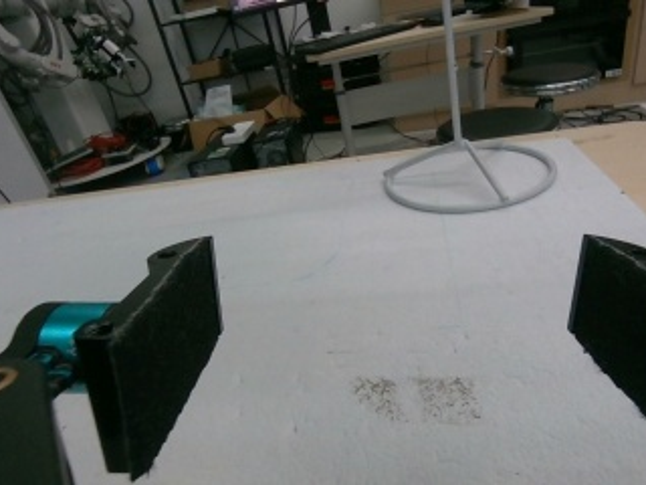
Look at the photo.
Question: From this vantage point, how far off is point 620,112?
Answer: Approx. 2.27 metres

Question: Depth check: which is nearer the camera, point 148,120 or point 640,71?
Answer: Point 640,71

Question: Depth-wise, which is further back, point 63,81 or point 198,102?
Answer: Point 198,102

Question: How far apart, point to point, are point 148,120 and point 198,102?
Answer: Approx. 0.39 metres

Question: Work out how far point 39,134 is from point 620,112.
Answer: Approx. 3.26 metres

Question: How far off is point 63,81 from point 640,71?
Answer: Approx. 3.25 metres

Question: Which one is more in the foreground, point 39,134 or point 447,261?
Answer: Point 447,261

